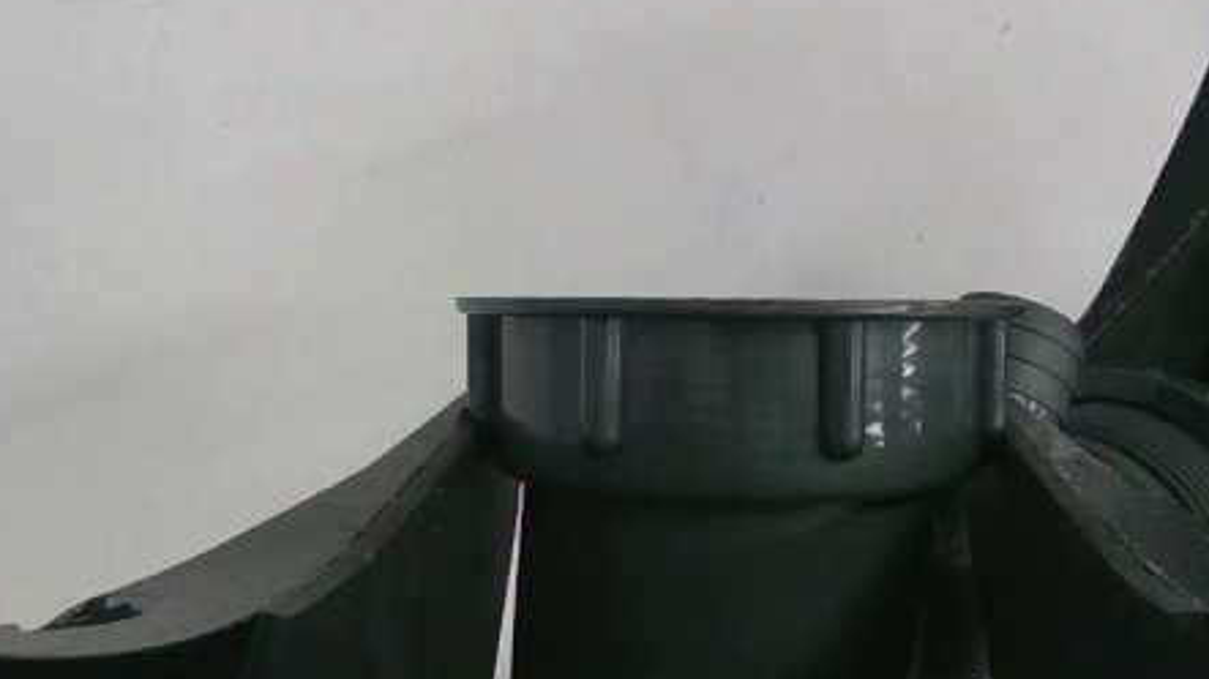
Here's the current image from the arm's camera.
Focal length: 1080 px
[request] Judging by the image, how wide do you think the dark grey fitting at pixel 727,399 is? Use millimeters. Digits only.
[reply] 19
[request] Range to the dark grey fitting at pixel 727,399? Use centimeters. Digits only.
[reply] 10.7
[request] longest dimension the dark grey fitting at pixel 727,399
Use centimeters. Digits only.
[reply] 6.1
